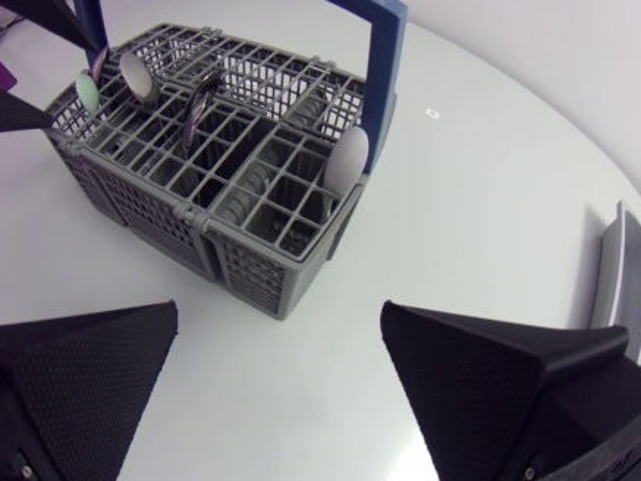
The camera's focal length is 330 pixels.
(1) Estimate the camera's range to the spot at (420, 160). [m]
Solution: 0.348 meters
(2) whats closer to the camera the spot at (160, 377) or the spot at (135, 10)
Solution: The spot at (160, 377)
(3) Depth reading at the spot at (204, 475) (m)?
Solution: 0.185 meters
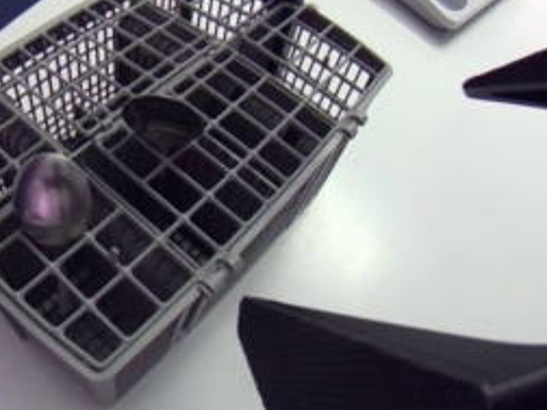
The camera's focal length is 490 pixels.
(4) Estimate the camera's range to the spoon @ (57, 196). [m]
Solution: 0.148 meters
(5) whats closer to the camera the spot at (446, 3) or the spot at (411, 202)
Solution: The spot at (411, 202)
(6) Depth reading at the spot at (365, 94) (m)?
Solution: 0.243 meters
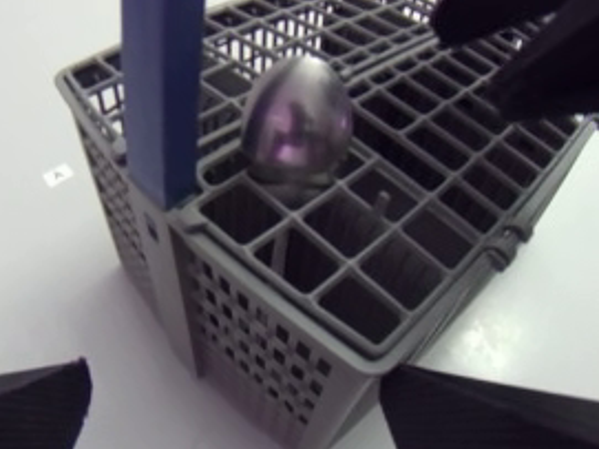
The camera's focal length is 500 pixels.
(7) Estimate the camera's range to the handle @ (169, 25). [m]
Solution: 0.089 meters
(8) whats closer to the camera the spot at (429, 403) or the spot at (255, 248)
Solution: The spot at (429, 403)
(9) Depth reading at the spoon @ (295, 113) (m)?
Solution: 0.118 meters
